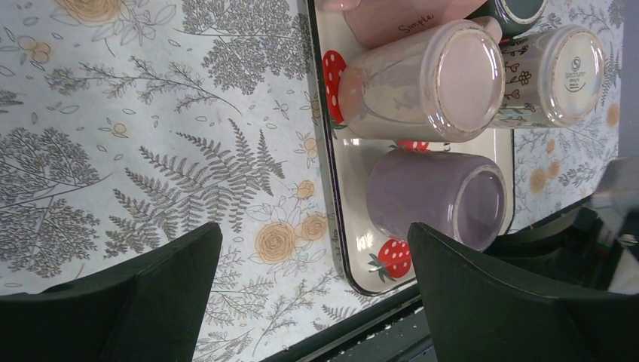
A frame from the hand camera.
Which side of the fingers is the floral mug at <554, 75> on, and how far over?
19.4 cm right
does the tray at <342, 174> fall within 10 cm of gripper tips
no
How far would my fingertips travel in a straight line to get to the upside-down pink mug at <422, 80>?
13.1 cm
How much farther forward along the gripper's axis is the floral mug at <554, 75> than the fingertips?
15.7 cm
